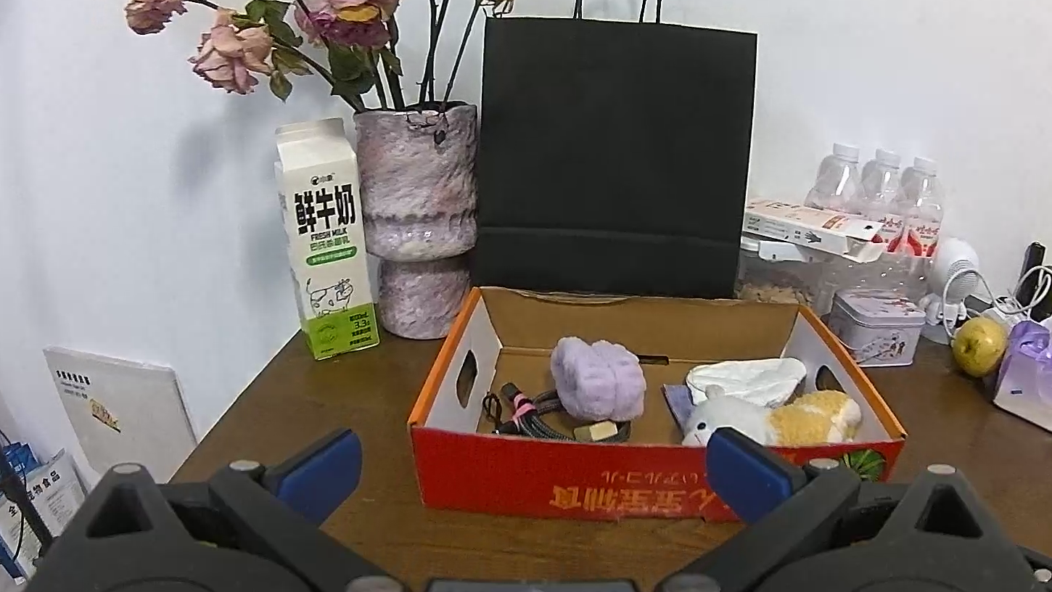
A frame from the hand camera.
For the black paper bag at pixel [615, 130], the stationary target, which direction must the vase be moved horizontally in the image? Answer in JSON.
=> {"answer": "right"}
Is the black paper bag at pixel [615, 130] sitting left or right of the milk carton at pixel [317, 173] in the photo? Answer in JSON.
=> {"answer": "right"}
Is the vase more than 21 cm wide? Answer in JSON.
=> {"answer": false}
